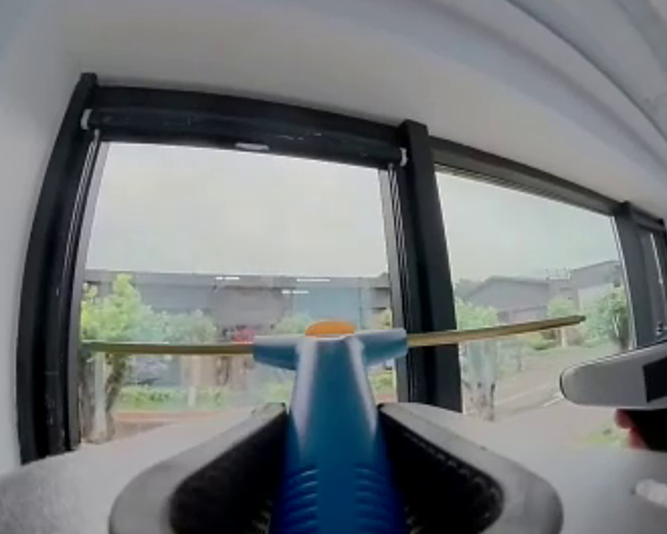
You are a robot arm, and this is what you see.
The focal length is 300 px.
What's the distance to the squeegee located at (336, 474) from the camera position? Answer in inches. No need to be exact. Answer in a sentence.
It's about 3 inches away.
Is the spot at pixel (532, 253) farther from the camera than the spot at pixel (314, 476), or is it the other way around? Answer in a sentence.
The spot at pixel (532, 253), it's more distant.
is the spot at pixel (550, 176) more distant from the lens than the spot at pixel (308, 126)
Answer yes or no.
Yes
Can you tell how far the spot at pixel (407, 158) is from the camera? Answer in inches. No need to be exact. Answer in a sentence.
It's roughly 33 inches from the lens.
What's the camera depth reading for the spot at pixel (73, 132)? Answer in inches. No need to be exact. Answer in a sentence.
It's roughly 20 inches from the lens.
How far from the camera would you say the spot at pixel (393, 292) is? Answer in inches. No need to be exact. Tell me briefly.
Roughly 32 inches.
